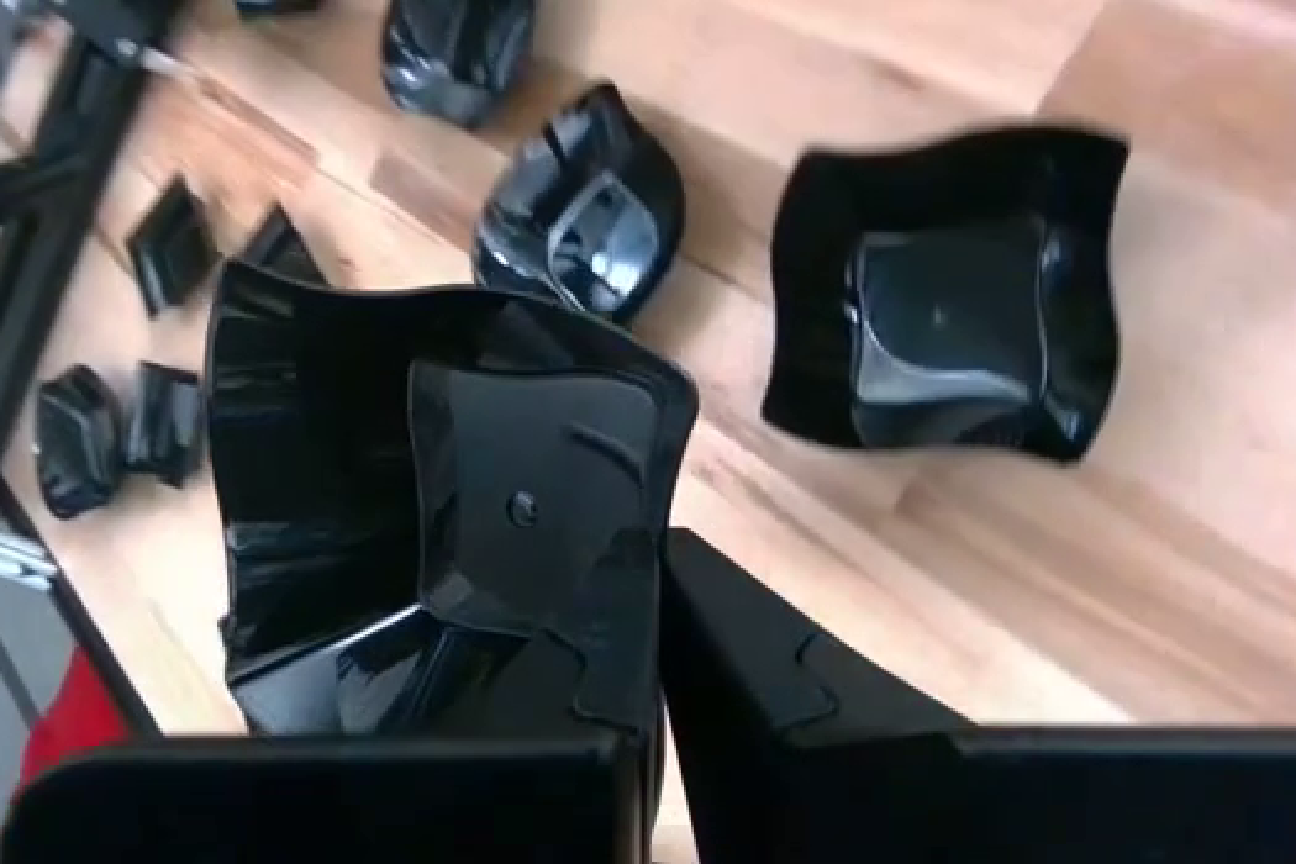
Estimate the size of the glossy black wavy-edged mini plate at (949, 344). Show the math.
Actual size ≈ 8.4 cm
Edge pixels: (937, 445), (956, 140)
Size in pixels = √((956 - 937)² + (445 - 140)²) = 306 px
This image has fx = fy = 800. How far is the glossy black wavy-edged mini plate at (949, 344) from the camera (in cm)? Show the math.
Distance = focal length × actual size / size in pixels = 800 × 8.4 / 306 = 22.0 cm
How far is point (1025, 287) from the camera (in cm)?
22.5
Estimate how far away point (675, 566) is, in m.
0.09
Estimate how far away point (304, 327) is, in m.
0.15
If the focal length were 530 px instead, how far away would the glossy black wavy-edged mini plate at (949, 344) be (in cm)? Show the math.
Distance = focal length × actual size / size in pixels = 530 × 8.4 / 306 = 14.5 cm
